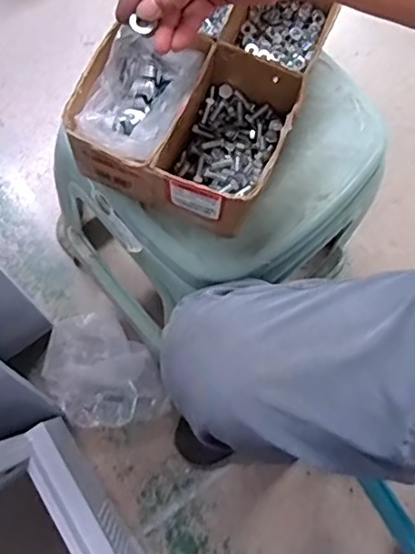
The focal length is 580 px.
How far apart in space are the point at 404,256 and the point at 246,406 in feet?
2.286

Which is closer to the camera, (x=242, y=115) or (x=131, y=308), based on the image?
(x=242, y=115)

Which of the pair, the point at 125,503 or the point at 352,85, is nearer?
the point at 352,85

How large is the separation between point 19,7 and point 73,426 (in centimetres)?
80.5

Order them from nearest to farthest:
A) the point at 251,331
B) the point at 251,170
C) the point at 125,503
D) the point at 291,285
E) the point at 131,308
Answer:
the point at 251,331 → the point at 291,285 → the point at 251,170 → the point at 131,308 → the point at 125,503

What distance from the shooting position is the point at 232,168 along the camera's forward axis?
0.546m

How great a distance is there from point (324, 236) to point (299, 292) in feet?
0.596

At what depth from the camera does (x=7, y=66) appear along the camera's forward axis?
3.494 feet

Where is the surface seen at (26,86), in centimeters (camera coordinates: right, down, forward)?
(-35.3, -36.9, 106.2)

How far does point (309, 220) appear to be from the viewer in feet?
1.883

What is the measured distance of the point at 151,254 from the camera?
0.587 metres

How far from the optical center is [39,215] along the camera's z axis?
1019 mm

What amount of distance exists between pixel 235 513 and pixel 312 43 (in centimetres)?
70.3

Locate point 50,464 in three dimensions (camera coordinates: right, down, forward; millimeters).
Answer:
(-201, 230, 773)

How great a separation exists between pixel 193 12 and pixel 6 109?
2.372 feet

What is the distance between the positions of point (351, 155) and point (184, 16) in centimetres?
23.5

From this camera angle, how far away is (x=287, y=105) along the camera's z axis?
54.9 centimetres

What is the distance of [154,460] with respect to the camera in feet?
3.141

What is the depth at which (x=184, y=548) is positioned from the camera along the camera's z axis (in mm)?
935

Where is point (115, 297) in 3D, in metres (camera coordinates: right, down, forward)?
(-0.136, 0.025, 0.856)

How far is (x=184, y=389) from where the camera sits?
0.434m

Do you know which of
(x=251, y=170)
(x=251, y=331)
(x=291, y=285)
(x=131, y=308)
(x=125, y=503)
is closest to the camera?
(x=251, y=331)

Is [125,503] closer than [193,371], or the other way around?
[193,371]
